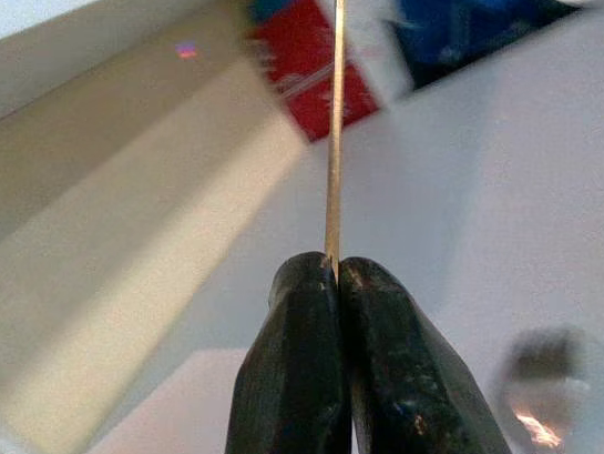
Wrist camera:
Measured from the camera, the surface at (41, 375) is 42.6 cm away.
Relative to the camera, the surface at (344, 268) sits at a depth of 8.9 cm.
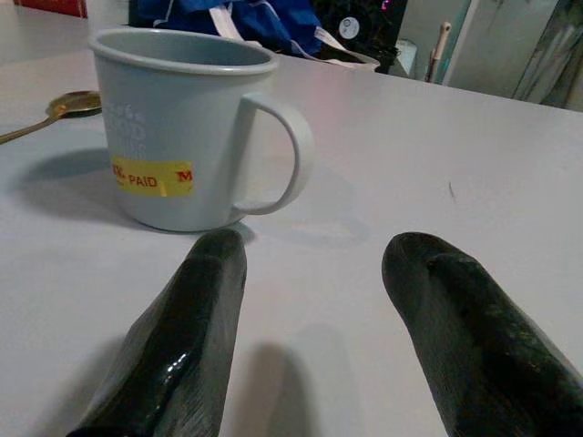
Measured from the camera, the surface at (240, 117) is 15.7 cm away.
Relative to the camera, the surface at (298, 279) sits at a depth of 16.4 cm.
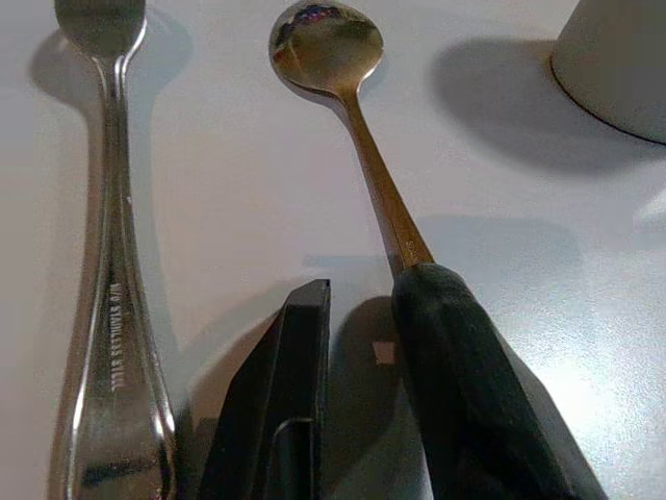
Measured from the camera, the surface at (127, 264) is 10.4 cm away.
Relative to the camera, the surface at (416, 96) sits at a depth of 15.5 cm.
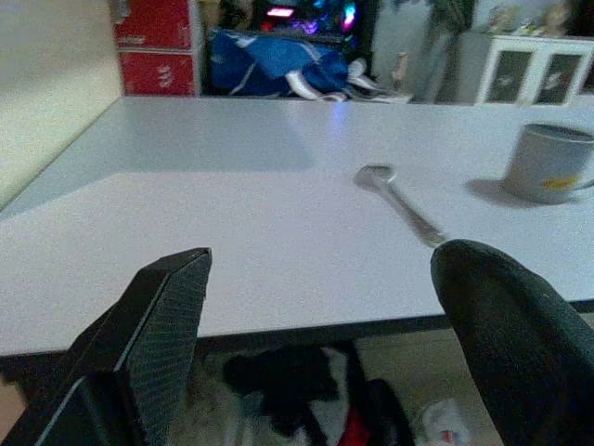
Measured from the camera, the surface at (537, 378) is 6.5 cm away.
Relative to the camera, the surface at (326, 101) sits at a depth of 88.8 cm.
